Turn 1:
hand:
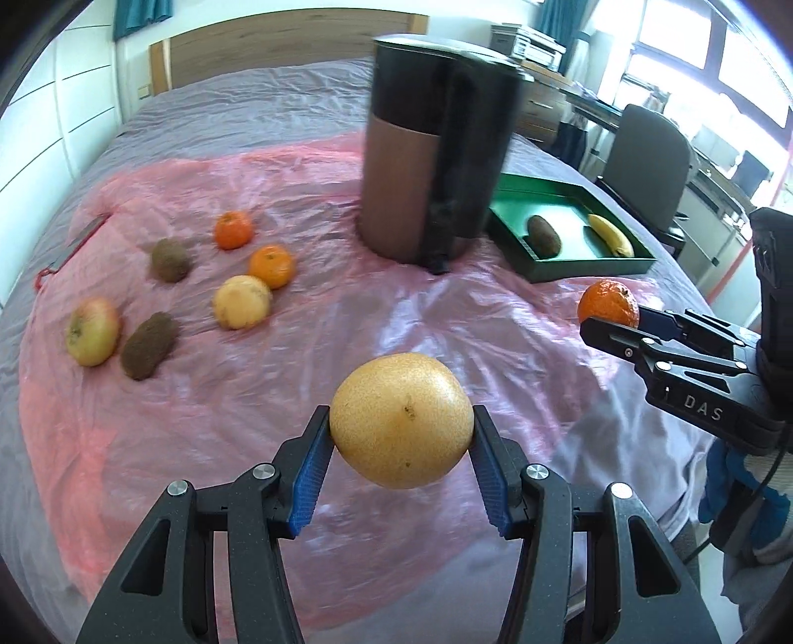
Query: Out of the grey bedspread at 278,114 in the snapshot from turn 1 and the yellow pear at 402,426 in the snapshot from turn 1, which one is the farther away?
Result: The grey bedspread.
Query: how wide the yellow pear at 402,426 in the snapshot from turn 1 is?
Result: 0.048 meters.
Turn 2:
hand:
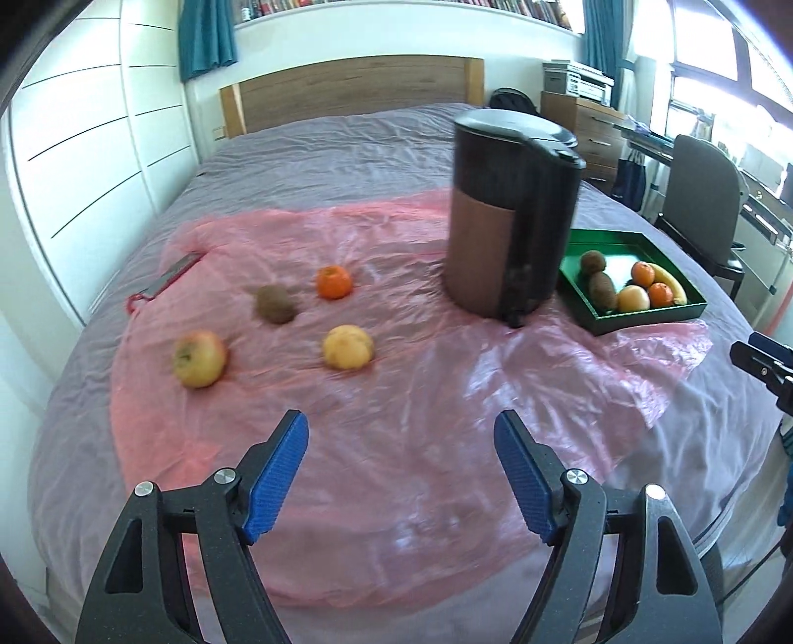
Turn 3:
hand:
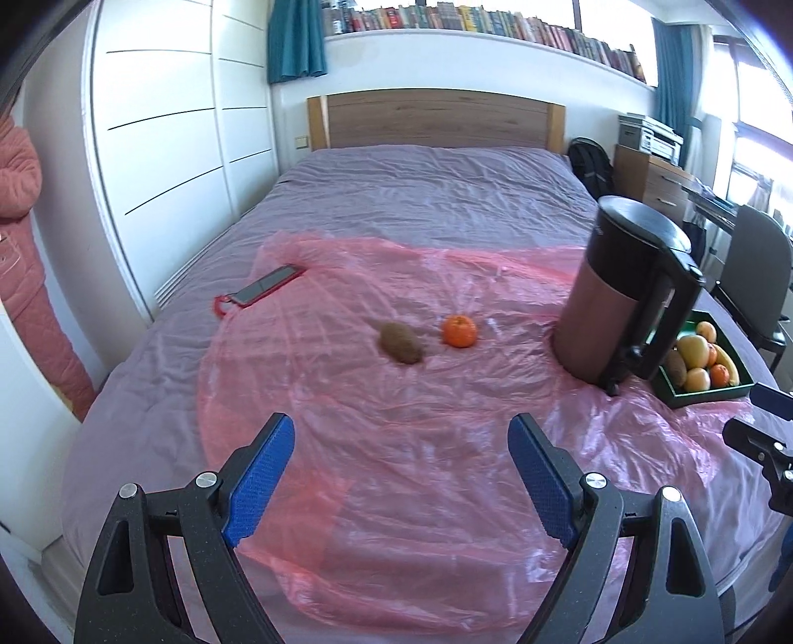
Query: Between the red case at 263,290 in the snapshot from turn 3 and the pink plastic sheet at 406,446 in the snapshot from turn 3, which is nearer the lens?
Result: The pink plastic sheet.
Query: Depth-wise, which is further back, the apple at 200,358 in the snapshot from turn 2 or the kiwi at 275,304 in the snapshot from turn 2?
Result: The kiwi.
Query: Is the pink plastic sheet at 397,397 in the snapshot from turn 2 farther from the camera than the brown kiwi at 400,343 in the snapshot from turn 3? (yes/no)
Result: No.
